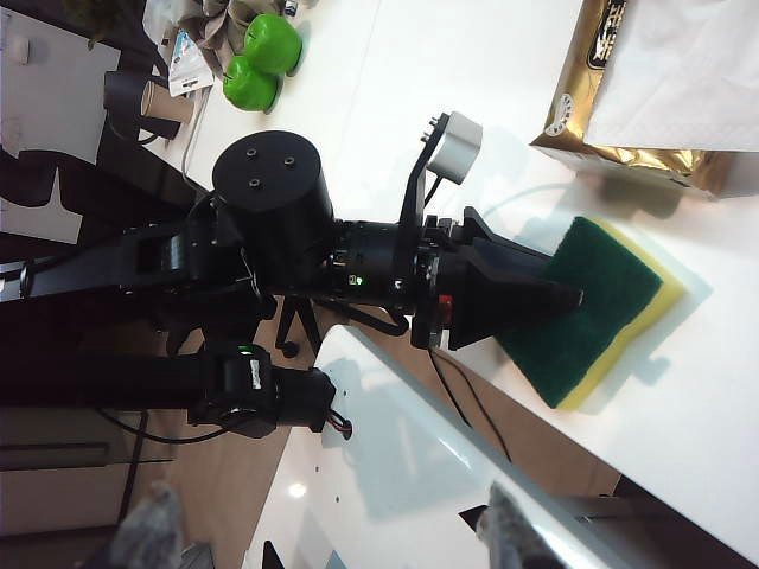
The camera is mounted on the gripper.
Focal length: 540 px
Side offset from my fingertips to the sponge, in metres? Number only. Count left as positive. -0.113
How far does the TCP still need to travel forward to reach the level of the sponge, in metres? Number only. 0.197
